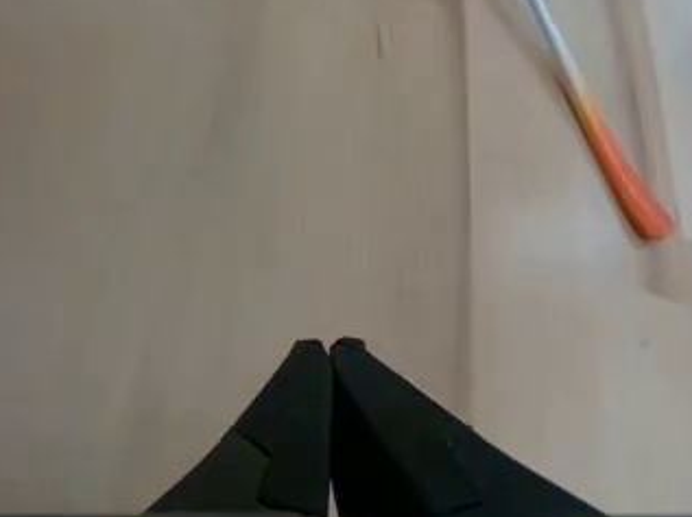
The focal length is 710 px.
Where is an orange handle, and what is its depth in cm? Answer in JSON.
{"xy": [645, 210], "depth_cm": 22.2}
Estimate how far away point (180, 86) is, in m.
0.157
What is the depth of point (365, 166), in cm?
17.5
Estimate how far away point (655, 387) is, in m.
0.200
